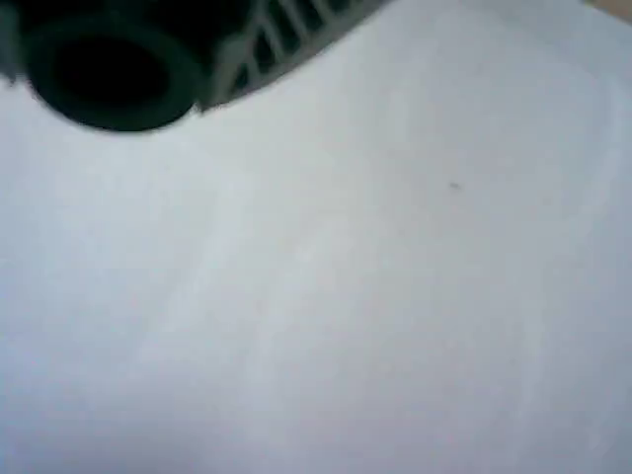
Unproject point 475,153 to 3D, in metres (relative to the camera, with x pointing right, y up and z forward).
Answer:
(0.072, 0.033, 0.195)

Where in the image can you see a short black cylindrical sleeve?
[110,74]

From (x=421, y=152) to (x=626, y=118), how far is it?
8.5 centimetres

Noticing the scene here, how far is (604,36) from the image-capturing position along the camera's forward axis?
174mm

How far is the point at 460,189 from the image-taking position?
0.660ft

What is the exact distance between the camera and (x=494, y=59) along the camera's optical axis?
0.589 ft

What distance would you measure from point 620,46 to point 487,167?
0.219ft

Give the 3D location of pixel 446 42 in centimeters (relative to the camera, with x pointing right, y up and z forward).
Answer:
(5.4, 7.4, 17.7)

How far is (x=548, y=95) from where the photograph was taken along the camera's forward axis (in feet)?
0.603

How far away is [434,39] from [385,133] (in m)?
0.040

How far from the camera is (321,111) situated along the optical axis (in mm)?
189

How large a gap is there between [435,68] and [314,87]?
49mm

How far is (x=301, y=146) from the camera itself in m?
0.196

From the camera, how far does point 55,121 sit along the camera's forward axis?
0.195 m

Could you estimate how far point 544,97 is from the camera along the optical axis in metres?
0.184
